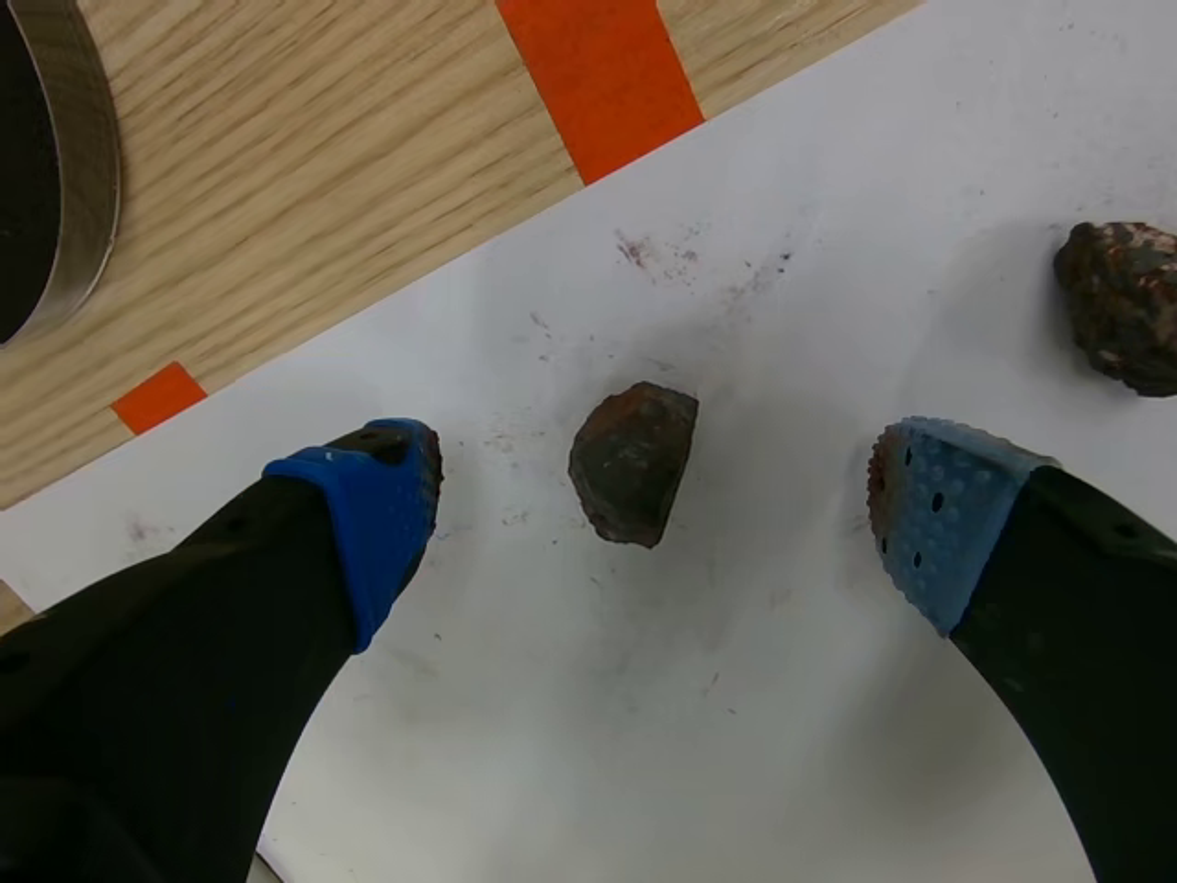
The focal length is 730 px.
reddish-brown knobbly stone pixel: [1122, 304]
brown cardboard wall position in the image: not found
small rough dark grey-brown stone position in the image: [633, 464]
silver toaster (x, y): silver toaster not found
